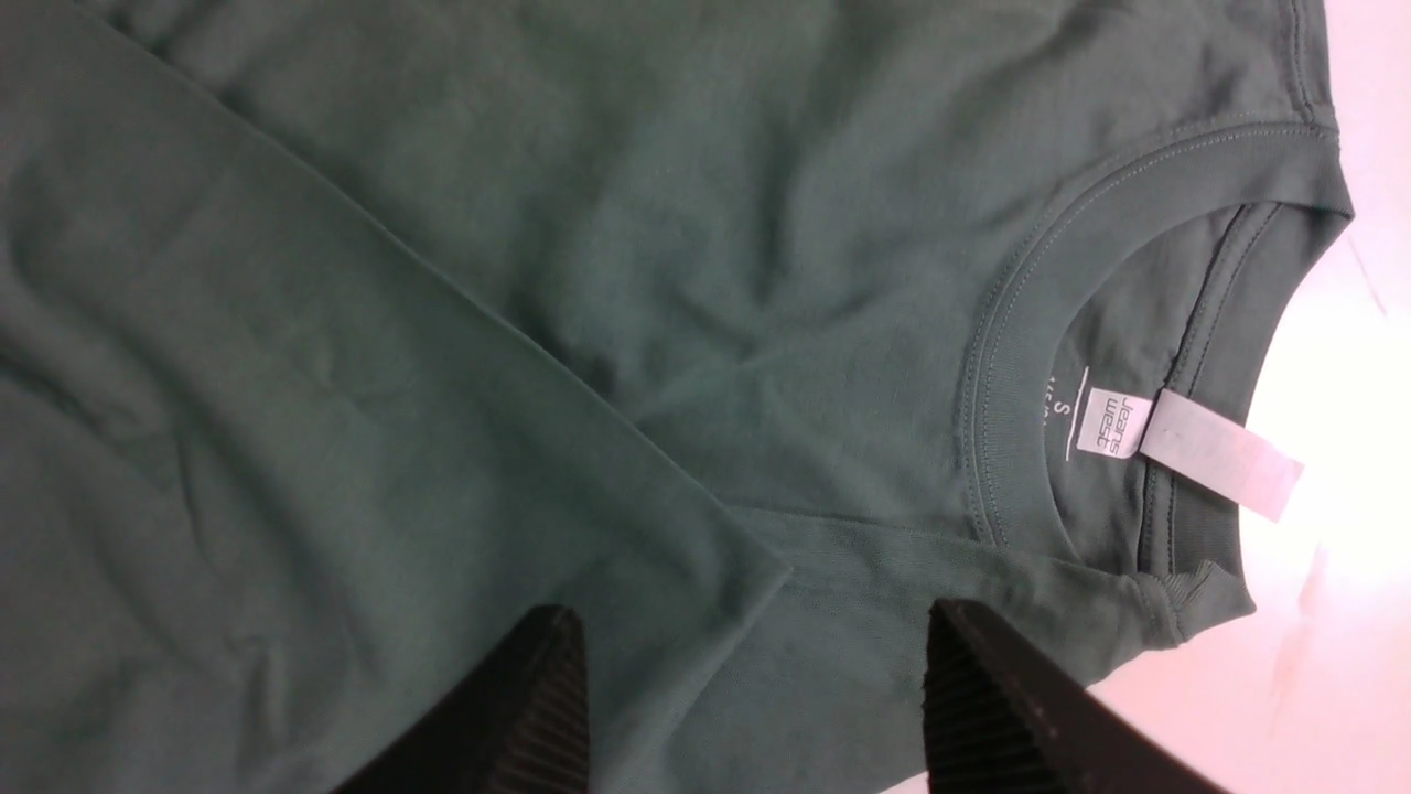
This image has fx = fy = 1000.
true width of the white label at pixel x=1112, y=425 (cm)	2.0
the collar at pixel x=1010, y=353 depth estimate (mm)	310
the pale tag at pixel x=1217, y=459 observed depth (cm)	31.0
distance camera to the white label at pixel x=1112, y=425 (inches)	12.4
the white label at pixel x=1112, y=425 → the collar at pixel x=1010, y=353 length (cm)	4.1
